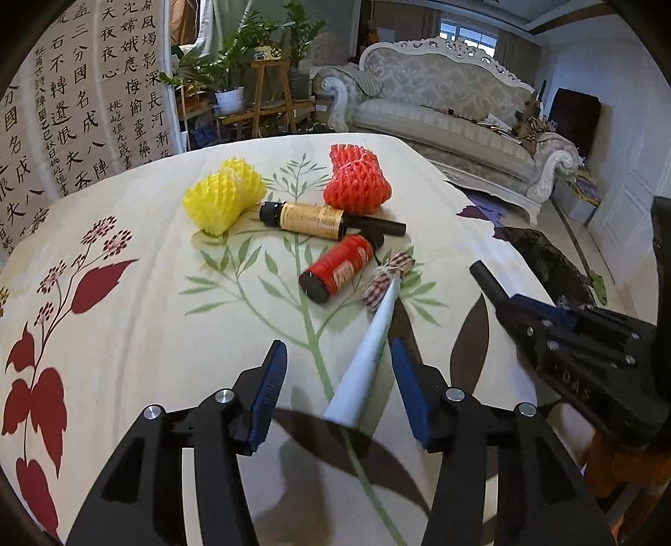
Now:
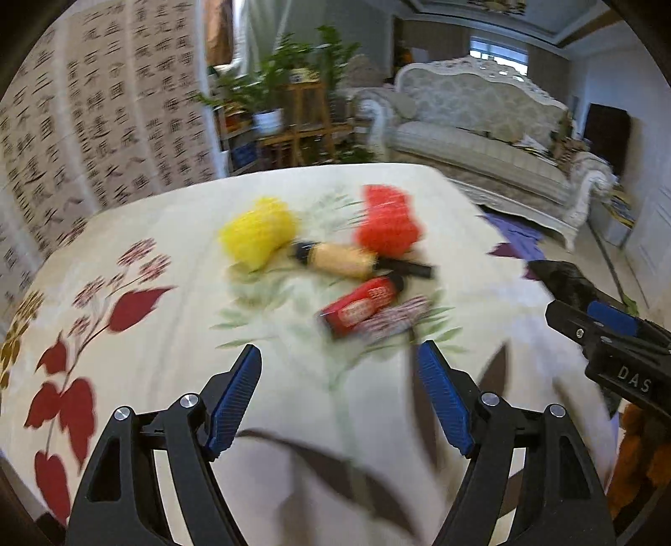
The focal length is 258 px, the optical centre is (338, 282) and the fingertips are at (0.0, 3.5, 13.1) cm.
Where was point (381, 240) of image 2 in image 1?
[350, 197]
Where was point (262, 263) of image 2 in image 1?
[228, 226]
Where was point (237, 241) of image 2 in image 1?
[202, 204]
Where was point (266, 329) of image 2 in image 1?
[236, 291]
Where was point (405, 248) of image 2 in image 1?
[375, 205]
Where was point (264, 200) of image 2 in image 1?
[229, 163]
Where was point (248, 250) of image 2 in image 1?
[213, 214]
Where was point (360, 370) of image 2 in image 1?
[338, 324]
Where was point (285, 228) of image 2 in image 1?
[251, 190]
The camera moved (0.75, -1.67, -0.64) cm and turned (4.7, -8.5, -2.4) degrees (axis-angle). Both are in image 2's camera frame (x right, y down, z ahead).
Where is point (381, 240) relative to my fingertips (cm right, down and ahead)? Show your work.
Same point in image 1: (350, 197)
Lens distortion: too large to triangulate
Depth by eye ≈ 19.6 cm
Right of the camera = (x - centre x) × depth / focal length = (381 - 338) × 19.6 / 258 = 3.3 cm
Down from the camera = (y - centre y) × depth / focal length = (240 - 282) × 19.6 / 258 = -3.2 cm
From the fingertips = (right, down, depth) - fingertips = (3.3, -3.2, 19.6) - (0.0, 3.5, 13.1) = (3.3, -6.7, 6.5) cm
Between the fingers? no
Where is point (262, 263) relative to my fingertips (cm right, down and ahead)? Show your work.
Same point in image 1: (228, 226)
Lens distortion: too large to triangulate
Depth by eye ≈ 21.9 cm
Right of the camera ≈ -6.7 cm
Down from the camera ≈ -1.7 cm
From the fingertips = (right, down, depth) - fingertips = (-6.7, -1.7, 21.9) - (0.0, 3.5, 13.1) = (-6.7, -5.2, 8.8) cm
Between the fingers? no
